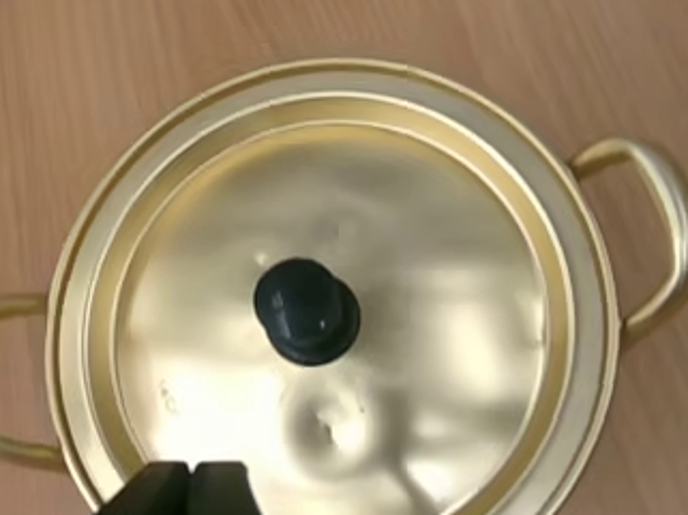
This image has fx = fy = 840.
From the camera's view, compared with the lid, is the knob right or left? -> Left
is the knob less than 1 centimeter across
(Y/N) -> N
